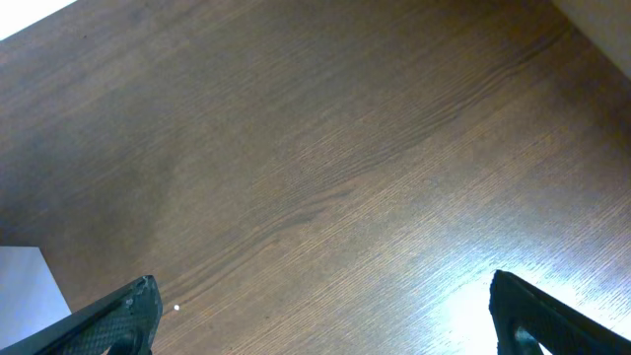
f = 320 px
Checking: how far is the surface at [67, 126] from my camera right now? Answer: Around 15.3 inches.
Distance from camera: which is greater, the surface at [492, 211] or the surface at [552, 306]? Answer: Probably the surface at [492, 211].
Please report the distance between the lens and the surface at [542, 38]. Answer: Maybe 16.2 inches.
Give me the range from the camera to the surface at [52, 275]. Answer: Somewhere near 13.7 inches.
